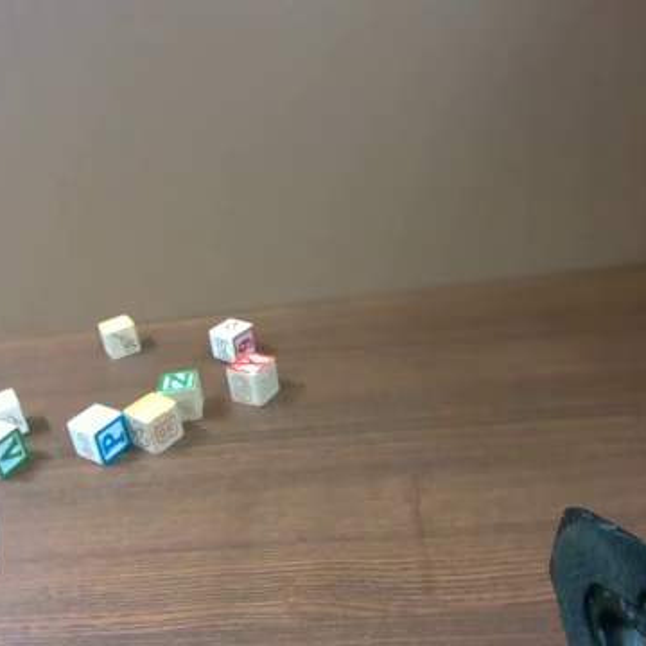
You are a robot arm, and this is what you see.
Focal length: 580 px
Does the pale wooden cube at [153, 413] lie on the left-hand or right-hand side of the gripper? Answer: To bring the tool in line with the pale wooden cube at [153, 413], nudge it left.
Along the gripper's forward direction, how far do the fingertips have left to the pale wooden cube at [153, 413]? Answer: The axial distance from the jaws to the pale wooden cube at [153, 413] is 29 centimeters.
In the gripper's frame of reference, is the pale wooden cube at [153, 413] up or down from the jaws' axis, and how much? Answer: The up/down move of the end effector in its own frame that lines it up with the pale wooden cube at [153, 413] is 17 centimeters down.
